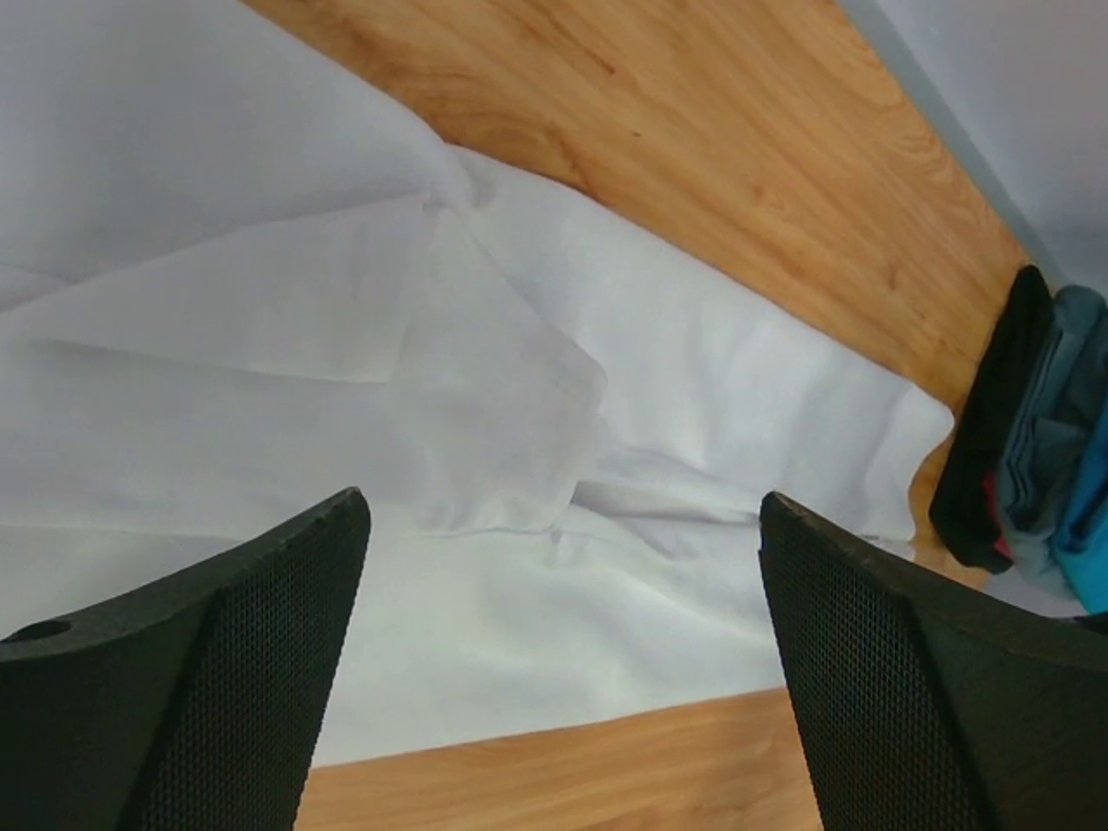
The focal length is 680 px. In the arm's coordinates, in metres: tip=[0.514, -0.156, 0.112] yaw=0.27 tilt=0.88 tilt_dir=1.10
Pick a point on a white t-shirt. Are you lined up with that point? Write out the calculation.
White t-shirt: at (260, 260)
Spot straight below the gripper: (380, 425)
Gap right in the picture ≈ -0.033 m
Gap up in the picture ≈ 0.053 m
Picture right, in the arm's axes = (cos(yaw), sin(yaw)) = (cos(0.27), sin(0.27)) = (0.964, 0.267)
Picture up, in the arm's axes = (-sin(yaw), cos(yaw)) = (-0.267, 0.964)
Move = gap right * picture right + gap up * picture up = -0.033 * (0.964, 0.267) + 0.053 * (-0.267, 0.964) = (-0.046, 0.042) m
New position = tip + move = (0.514, -0.156) + (-0.046, 0.042) = (0.468, -0.114) m
Distance to move = sqrt((-0.046)^2 + 0.042^2) = 0.062 m
Lined up (within 0.02 m)? 0.062 >= 0.02, so no
